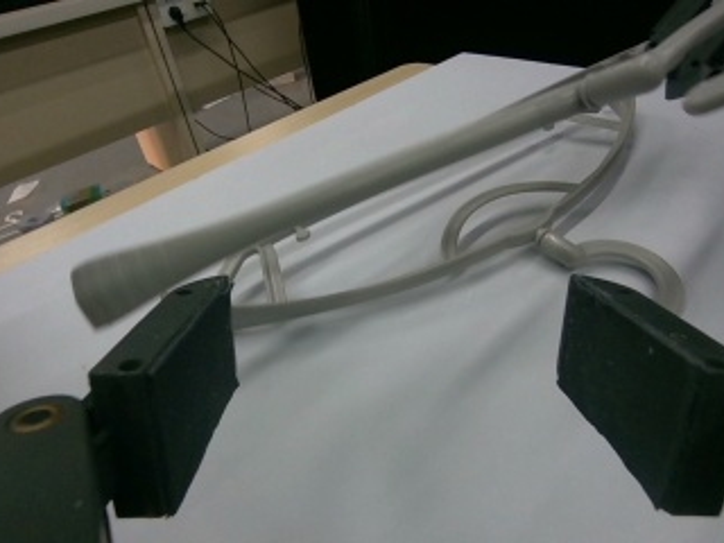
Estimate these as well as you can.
Which is closer: pixel (449,84), pixel (26,431)? Pixel (26,431).
Which is closer: pixel (218,150), pixel (3,333)? Pixel (3,333).
Which is closer: pixel (116,139), pixel (295,487)? Pixel (295,487).
